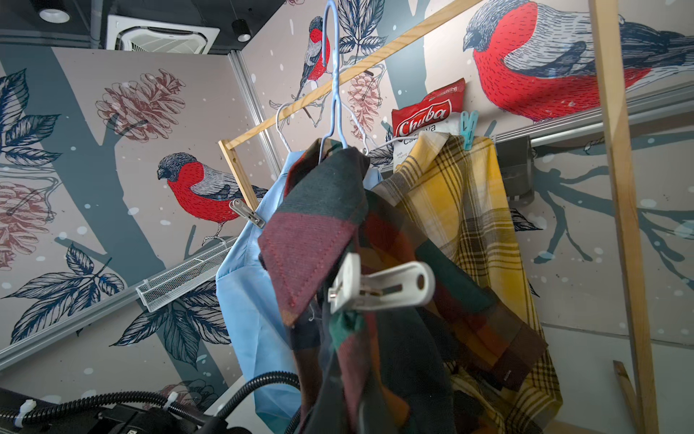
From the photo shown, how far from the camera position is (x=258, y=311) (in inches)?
13.52

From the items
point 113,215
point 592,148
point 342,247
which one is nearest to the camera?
point 342,247

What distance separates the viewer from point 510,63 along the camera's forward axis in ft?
1.586

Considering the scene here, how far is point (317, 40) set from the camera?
70.4cm

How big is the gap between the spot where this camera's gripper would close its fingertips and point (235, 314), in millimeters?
301

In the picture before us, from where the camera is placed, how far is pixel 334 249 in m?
0.092

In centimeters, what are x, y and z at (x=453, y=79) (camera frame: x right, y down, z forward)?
(23.7, -28.5, 55.2)

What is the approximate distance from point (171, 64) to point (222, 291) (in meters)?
0.771

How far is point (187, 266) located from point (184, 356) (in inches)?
9.64

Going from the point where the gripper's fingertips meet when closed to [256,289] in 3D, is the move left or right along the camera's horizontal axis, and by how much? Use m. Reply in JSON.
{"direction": "left", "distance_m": 0.134}

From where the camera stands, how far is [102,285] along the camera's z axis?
600 millimetres

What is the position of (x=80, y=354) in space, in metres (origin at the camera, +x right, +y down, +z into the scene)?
(-0.619, 0.302, 0.561)

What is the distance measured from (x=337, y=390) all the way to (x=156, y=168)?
33.74 inches

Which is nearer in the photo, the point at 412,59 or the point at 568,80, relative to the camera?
the point at 568,80

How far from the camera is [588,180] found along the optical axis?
0.482m

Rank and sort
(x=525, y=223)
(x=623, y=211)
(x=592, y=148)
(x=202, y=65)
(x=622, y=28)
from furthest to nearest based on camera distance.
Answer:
1. (x=202, y=65)
2. (x=525, y=223)
3. (x=592, y=148)
4. (x=622, y=28)
5. (x=623, y=211)

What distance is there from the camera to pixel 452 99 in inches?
20.52

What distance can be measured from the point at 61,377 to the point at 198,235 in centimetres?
39.1

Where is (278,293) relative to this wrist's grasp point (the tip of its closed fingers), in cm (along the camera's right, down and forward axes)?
(-2.7, -2.3, -0.4)

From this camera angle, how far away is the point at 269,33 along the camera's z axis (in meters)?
0.786

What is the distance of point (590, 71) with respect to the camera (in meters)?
0.424

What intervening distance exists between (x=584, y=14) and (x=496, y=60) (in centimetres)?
13.1

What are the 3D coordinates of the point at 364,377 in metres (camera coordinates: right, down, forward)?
(0.005, 0.045, 0.071)

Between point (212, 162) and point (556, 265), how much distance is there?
100.7cm

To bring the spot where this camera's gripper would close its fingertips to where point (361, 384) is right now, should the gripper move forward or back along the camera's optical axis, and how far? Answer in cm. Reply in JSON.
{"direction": "back", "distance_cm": 2.6}

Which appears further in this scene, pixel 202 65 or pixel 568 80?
pixel 202 65

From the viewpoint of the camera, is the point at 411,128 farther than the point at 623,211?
Yes
